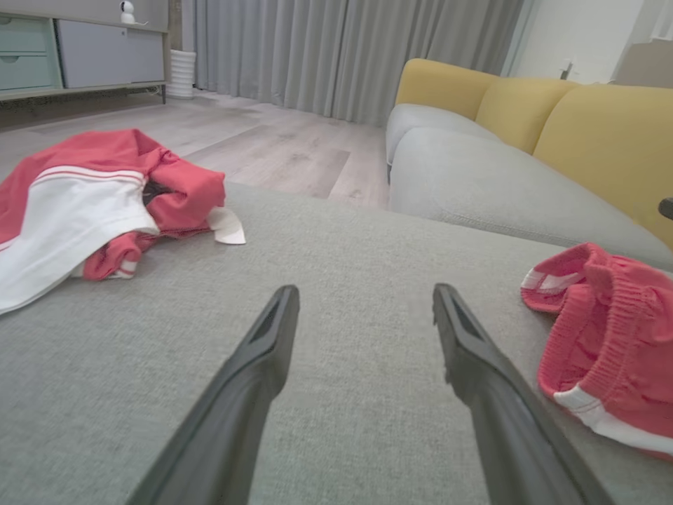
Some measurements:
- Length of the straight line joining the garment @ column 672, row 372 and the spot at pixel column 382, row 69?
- 147.3 in
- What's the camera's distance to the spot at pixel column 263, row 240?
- 12.8 in
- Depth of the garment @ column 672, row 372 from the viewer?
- 6.4 in
